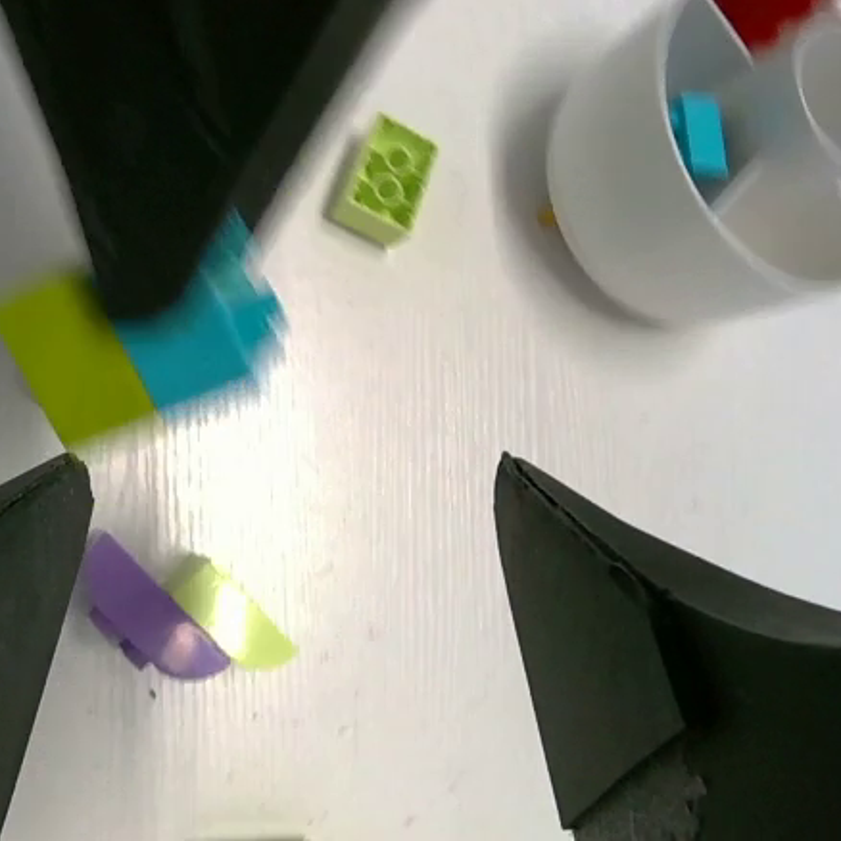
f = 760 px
Of left or right, which half of the picture lacks the cyan lego at (696, 116)?
a: left b: right
a
For someone facing the lens head-on, which arm, right or left, would have to reach across their body to touch the cyan lego at (696, 116)?
a: left b: right
b
